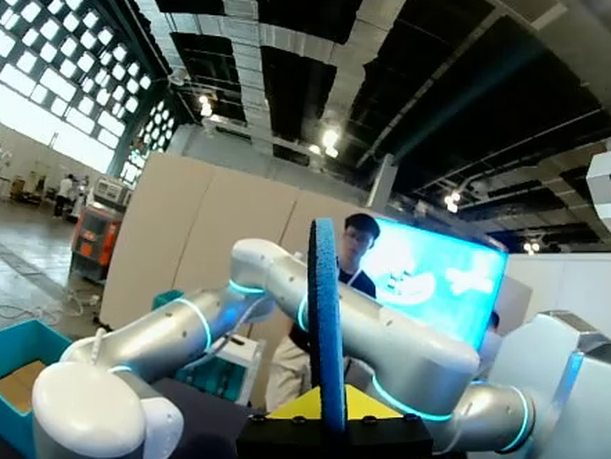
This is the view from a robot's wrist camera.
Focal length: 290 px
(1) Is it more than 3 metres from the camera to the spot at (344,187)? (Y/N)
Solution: Y
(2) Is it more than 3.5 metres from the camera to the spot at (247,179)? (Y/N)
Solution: N
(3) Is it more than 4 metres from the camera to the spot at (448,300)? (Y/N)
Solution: N
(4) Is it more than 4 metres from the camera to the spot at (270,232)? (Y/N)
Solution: N
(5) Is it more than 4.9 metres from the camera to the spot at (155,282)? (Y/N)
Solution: N
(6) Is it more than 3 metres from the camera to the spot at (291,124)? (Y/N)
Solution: Y
